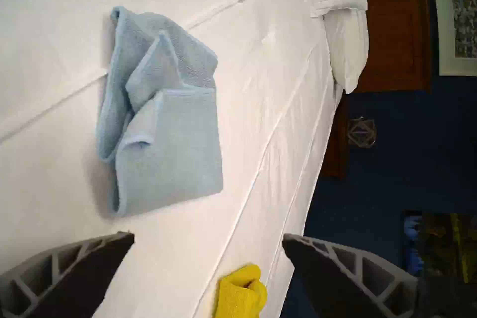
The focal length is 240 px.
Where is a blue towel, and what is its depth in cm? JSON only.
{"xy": [178, 137], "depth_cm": 21.5}
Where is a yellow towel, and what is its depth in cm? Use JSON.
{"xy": [242, 293], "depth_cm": 28.0}
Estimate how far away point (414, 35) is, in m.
1.265
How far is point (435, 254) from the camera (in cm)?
107.7
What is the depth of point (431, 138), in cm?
146.7
